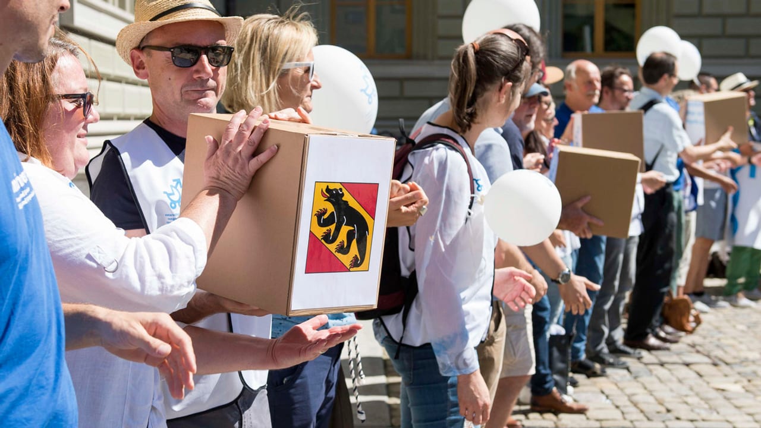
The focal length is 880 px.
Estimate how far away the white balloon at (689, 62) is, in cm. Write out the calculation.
Edge pixels: (687, 40), (687, 80)
Physical size ≈ 37.7 cm
Size in pixels = 80 - 40 = 40 px
Distance from the camera = focal length · physical size / size in pixels = 880 · 37.7 / 40 = 829.4 cm
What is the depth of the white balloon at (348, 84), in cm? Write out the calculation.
Edge pixels: (340, 47), (340, 130)
Physical size ≈ 31.4 cm
Size in pixels = 130 - 47 = 83 px
Distance from the camera = focal length · physical size / size in pixels = 880 · 31.4 / 83 = 332.9 cm
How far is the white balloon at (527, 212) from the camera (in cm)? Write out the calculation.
Edge pixels: (483, 207), (561, 207)
Physical size ≈ 27.3 cm
Size in pixels = 561 - 483 = 78 px
Distance from the camera = focal length · physical size / size in pixels = 880 · 27.3 / 78 = 308.0 cm
